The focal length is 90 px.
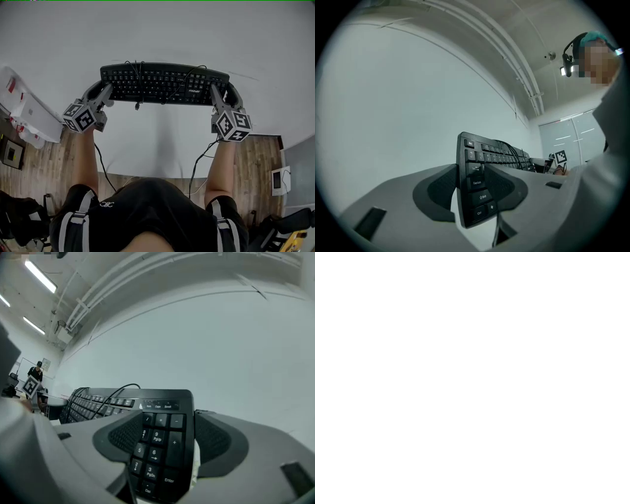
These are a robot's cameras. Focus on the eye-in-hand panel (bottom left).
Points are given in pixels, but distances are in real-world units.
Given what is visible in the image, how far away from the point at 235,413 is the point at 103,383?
0.97m

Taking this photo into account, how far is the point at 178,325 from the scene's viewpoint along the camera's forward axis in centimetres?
58.4

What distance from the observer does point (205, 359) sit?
428mm

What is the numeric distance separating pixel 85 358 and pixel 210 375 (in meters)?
1.74

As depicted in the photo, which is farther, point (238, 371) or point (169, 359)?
point (169, 359)

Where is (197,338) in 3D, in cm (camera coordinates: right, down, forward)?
(24.6, -24.2, 48.4)

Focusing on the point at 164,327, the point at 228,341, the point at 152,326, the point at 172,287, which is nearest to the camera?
the point at 228,341

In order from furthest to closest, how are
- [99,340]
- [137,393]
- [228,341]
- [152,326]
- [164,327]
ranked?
[99,340] → [152,326] → [164,327] → [228,341] → [137,393]

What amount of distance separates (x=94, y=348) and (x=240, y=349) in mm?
1693

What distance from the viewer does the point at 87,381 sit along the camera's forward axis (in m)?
0.97

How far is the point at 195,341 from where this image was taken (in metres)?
0.48

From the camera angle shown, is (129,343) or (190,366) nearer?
(190,366)

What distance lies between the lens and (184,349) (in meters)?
0.51

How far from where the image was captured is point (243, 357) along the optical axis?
13.02 inches

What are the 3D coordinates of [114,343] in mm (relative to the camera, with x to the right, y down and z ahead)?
(-496, -380, 931)

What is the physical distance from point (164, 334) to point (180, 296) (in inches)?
22.69

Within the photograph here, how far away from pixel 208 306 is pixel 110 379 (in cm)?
102.3

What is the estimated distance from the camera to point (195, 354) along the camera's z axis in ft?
1.52

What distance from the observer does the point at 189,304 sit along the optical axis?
61.3cm

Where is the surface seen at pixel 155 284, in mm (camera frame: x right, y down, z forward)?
(-98, -1807, 1212)

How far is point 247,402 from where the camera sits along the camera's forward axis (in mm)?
282

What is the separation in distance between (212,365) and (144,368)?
413 mm

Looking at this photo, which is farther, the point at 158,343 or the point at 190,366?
the point at 158,343
